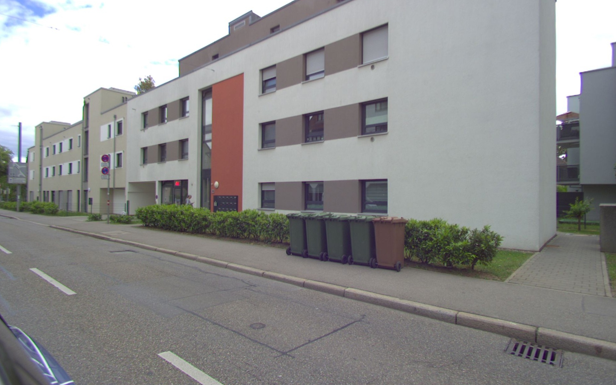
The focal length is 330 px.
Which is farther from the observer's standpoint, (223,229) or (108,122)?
(108,122)

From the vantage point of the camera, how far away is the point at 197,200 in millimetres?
21133

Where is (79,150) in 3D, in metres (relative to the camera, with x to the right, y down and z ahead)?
(-25.91, -4.58, 37.17)

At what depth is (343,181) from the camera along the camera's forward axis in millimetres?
13752

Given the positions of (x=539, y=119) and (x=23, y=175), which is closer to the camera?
(x=539, y=119)

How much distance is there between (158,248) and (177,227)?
11.9ft

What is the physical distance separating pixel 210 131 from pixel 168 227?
8.09 metres

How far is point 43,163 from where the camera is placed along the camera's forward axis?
47974 millimetres

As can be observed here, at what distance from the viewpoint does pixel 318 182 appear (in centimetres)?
1459

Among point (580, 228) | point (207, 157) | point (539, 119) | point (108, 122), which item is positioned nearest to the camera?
point (539, 119)

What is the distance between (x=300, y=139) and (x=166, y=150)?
12913 millimetres

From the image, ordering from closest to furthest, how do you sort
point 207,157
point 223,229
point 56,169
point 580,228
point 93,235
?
point 223,229 → point 93,235 → point 580,228 → point 207,157 → point 56,169

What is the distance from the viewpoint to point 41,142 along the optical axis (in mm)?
49883

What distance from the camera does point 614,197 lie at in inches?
848

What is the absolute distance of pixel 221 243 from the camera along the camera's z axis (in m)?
11.0

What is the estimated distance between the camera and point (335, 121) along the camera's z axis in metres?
14.1

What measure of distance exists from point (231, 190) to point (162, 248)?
8.71 meters

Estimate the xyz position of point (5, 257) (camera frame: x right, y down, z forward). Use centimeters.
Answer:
(-811, 168, 878)

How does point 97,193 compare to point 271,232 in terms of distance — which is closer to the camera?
point 271,232

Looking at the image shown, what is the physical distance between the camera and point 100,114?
33080 mm

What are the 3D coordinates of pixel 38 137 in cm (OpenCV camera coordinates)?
(-4188, -835, 5082)

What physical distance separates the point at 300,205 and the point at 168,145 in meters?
13.3

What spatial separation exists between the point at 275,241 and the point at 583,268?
7877 millimetres
